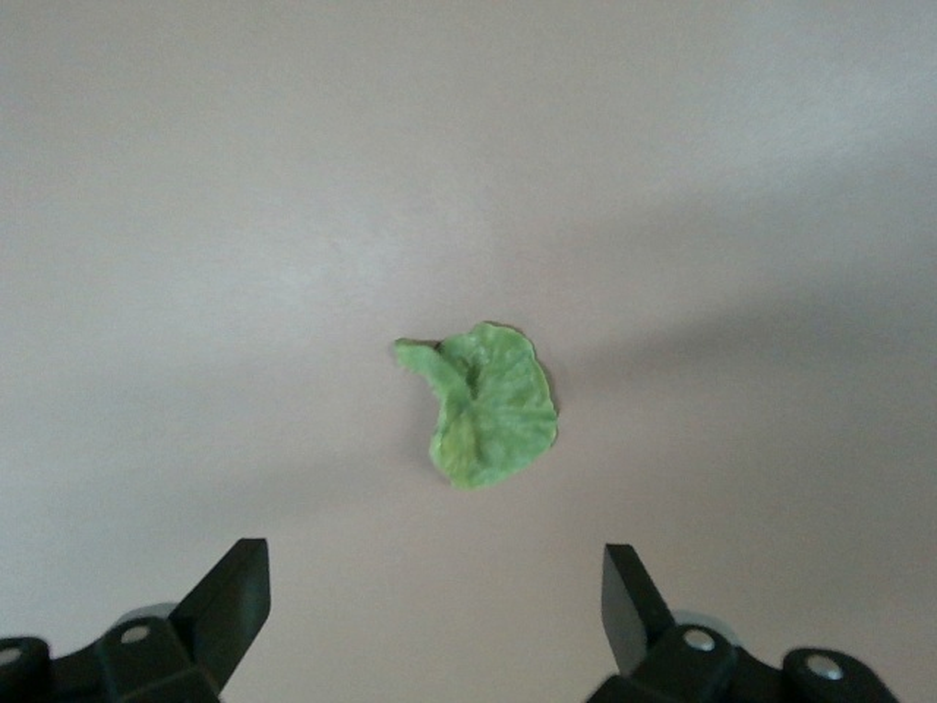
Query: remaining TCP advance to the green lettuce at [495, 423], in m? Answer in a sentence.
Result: Counting only the direction the gripper points, the green lettuce at [495, 423] is ahead of the jaw tips by 0.234 m.
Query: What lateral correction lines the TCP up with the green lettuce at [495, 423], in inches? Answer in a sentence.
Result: Measured left/right from the fingertips, the green lettuce at [495, 423] sits 1.0 in to the right.
